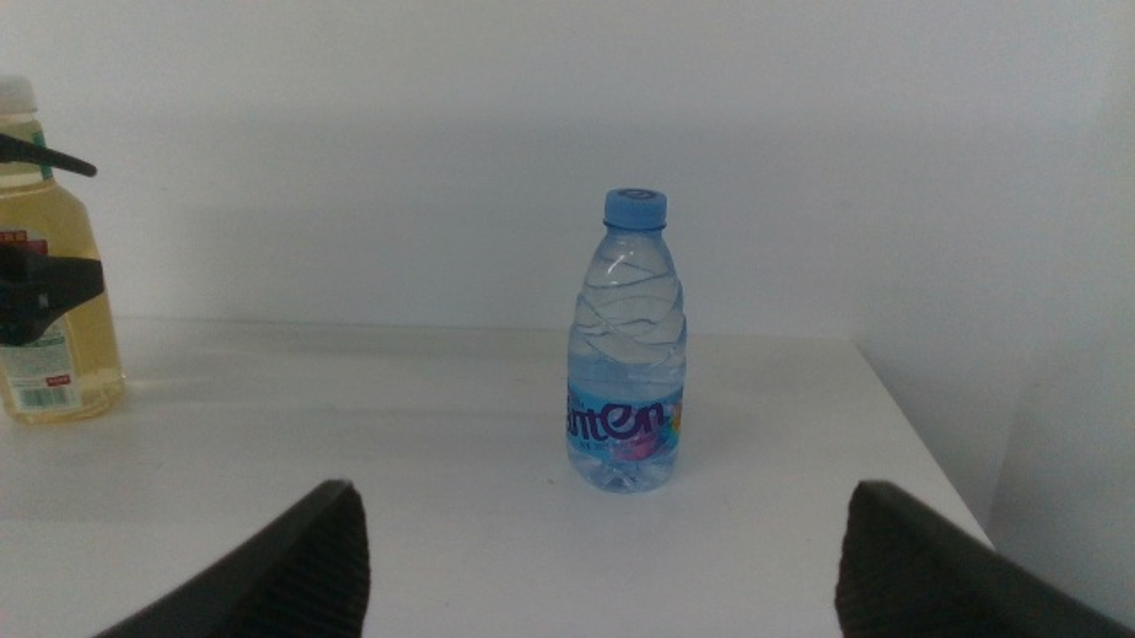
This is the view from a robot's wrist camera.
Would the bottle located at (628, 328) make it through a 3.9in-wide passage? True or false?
True

